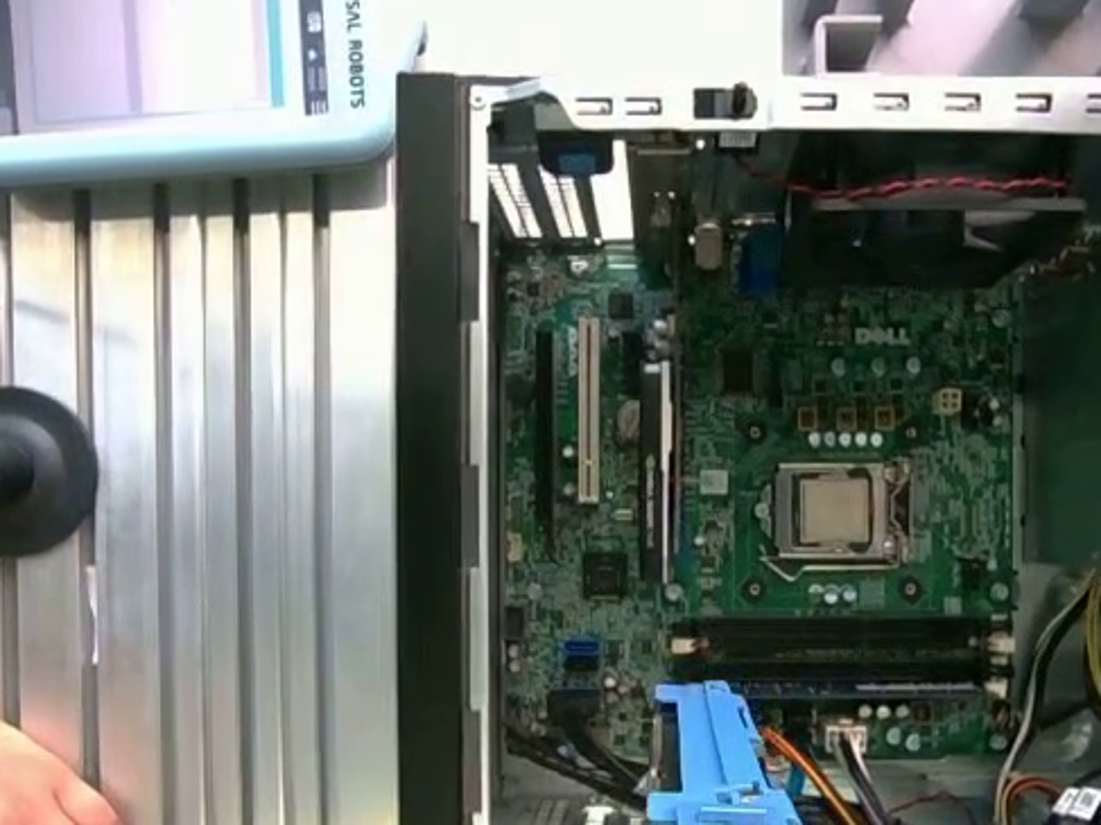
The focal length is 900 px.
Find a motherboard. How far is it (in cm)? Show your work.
Position in the image: (760, 480)
Opposite edges: (755, 705), (758, 289)
Span in the image = √((758 - 755)² + (705 - 289)²) = 416 px
True span ≈ 19.6 cm
Distance = focal length × true span / span in the image = 900 × 19.6 / 416 = 42.4 cm
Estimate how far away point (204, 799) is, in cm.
44.6
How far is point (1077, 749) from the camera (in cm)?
43.5
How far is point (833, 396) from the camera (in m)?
0.427
